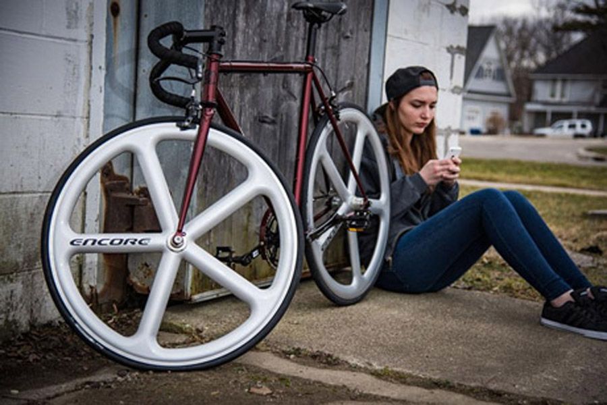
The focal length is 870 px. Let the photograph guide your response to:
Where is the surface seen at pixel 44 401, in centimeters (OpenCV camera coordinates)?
(-71, 54, 237)

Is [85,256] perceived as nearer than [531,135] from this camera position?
Yes

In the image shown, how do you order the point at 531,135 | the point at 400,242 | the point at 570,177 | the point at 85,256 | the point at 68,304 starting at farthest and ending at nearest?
the point at 531,135 → the point at 570,177 → the point at 400,242 → the point at 85,256 → the point at 68,304

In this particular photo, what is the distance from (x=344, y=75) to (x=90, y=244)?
1.96 metres

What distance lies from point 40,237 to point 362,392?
1.06 meters

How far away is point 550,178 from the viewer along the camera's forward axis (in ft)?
45.2

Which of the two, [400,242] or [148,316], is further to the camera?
[400,242]

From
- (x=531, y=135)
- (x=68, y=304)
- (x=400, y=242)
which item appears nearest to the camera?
(x=68, y=304)

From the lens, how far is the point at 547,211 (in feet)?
27.6

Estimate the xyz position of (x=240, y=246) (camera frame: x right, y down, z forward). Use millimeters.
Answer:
(-261, 180, 3605)

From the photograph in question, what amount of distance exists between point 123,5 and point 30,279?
3.37ft

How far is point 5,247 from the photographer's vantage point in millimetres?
2799

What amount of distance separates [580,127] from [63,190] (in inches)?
2388

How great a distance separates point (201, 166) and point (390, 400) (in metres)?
1.24

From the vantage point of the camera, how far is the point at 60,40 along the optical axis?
290 cm

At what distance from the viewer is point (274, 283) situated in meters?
2.65

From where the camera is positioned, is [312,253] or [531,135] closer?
[312,253]

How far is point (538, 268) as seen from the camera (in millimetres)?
3350

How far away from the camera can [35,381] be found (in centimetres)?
254

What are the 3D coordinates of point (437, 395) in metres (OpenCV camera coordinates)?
(0.39, 0.57, 2.57)

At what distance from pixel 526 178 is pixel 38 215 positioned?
11.3 metres

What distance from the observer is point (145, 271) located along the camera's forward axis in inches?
131

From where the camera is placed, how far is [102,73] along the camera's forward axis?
3070 mm
